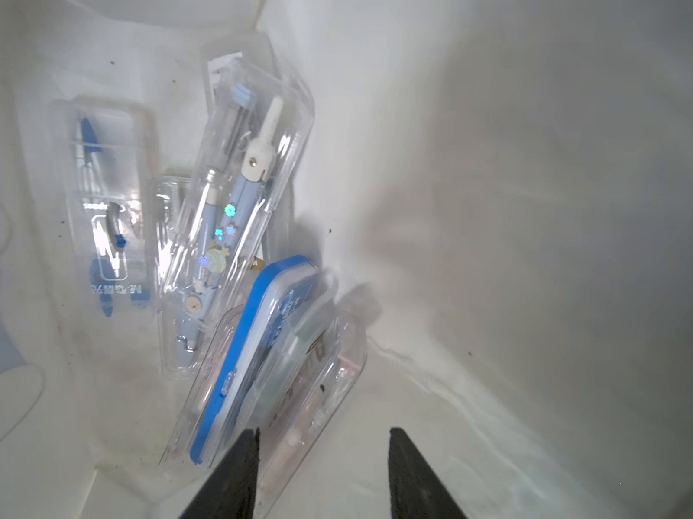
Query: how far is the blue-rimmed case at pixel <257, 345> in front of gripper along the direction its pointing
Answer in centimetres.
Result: Approximately 5.3 centimetres
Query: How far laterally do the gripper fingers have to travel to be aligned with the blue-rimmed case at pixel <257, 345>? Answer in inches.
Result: 1.3 inches left
